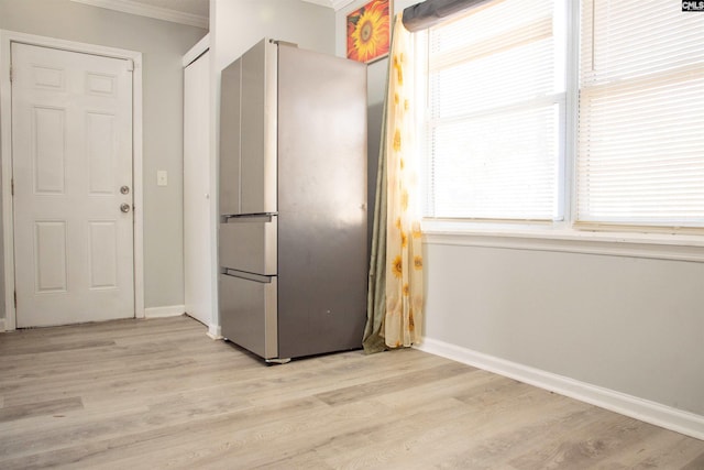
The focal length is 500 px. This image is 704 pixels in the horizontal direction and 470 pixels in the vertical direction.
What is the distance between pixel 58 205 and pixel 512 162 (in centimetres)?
312

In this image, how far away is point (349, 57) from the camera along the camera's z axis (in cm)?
360

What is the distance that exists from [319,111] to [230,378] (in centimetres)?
149

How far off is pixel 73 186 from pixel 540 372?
11.0 ft

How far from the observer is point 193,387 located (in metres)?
2.25

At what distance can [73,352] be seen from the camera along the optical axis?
9.36 ft

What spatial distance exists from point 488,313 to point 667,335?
84 cm

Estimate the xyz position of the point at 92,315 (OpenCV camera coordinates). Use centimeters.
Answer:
(-194, 60, 372)

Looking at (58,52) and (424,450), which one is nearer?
(424,450)

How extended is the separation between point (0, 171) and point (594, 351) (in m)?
3.77

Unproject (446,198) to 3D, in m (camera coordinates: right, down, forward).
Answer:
(0.54, -0.21, 2.86)

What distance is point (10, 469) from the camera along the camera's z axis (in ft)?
4.89

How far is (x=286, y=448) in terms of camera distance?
5.37 feet

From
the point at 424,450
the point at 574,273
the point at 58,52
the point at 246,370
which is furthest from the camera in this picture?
the point at 58,52

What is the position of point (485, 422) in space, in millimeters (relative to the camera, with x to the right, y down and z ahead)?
(501, 701, 1860)

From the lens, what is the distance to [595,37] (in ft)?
6.93

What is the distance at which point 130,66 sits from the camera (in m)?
3.81

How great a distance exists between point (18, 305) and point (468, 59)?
338cm

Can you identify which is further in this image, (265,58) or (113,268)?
(113,268)

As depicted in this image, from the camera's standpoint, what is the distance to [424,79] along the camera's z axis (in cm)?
295

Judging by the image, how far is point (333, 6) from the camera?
367cm

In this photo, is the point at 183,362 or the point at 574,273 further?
the point at 183,362

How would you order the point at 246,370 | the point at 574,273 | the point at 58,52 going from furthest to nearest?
the point at 58,52
the point at 246,370
the point at 574,273
